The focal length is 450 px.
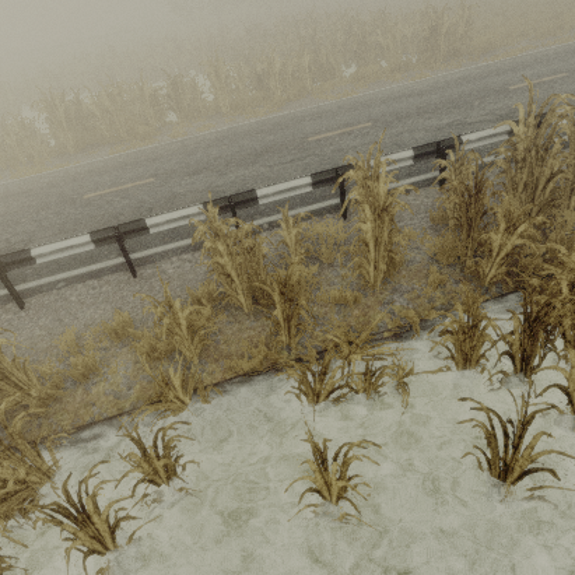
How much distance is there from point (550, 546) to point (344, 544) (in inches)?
78.2

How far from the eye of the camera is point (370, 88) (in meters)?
16.4

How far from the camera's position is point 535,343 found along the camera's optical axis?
15.6ft

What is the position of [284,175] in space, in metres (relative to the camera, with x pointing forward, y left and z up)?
(10.31, 0.06, 2.49)

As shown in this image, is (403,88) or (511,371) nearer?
(511,371)

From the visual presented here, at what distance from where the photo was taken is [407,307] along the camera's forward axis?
637 cm

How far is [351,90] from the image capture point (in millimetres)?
16308

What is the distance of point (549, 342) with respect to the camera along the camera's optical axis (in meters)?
5.04

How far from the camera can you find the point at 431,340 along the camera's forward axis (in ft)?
18.8

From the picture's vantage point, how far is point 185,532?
4883 mm

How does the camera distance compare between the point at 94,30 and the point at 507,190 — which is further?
the point at 94,30

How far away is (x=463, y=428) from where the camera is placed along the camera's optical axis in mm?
5381

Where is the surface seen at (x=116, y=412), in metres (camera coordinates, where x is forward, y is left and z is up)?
(5.76, 2.22, -1.64)

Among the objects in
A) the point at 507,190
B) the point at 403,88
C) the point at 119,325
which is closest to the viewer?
the point at 119,325

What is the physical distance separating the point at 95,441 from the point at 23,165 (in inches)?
537

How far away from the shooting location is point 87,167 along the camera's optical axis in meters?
13.6

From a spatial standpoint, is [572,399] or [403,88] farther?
[403,88]

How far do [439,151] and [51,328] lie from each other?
750 cm

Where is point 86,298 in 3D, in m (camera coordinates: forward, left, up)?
(7.85, 3.51, -0.22)

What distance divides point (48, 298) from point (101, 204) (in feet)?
11.1

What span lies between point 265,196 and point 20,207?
7.05 metres

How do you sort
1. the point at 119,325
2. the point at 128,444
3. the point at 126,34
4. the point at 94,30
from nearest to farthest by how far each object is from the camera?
1. the point at 128,444
2. the point at 119,325
3. the point at 126,34
4. the point at 94,30

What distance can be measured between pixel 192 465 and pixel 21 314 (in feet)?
14.5
